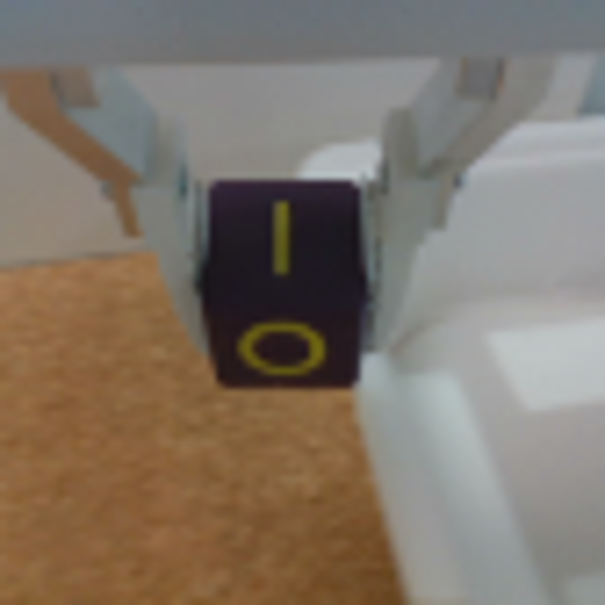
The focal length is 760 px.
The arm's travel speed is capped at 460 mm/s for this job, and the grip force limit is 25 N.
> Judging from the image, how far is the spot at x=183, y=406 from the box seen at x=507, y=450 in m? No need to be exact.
0.15
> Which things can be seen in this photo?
A gripper with two fingers, a dark block with yellow markings, a white tray and a brown surface are in view.
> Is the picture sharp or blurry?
Blurry and low-resolution
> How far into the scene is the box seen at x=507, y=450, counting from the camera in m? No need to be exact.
0.35
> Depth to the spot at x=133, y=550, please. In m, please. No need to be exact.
0.31
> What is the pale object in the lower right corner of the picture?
A white plastic tray or bin
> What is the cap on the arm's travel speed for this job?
The arm's travel speed is capped at 460 mm/s.
